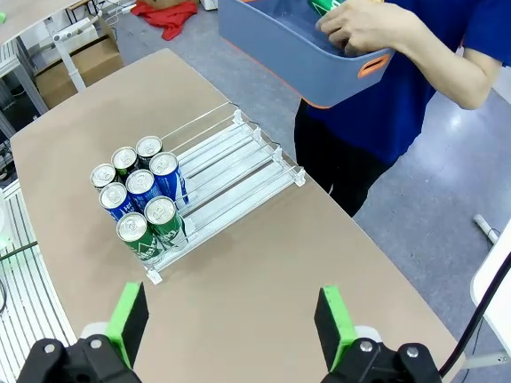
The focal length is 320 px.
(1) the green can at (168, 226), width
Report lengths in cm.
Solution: ~5.0 centimeters
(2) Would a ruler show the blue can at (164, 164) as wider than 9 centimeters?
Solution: no
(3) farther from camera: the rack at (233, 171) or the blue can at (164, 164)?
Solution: the rack
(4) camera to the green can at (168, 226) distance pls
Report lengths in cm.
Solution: ~51.3 centimeters
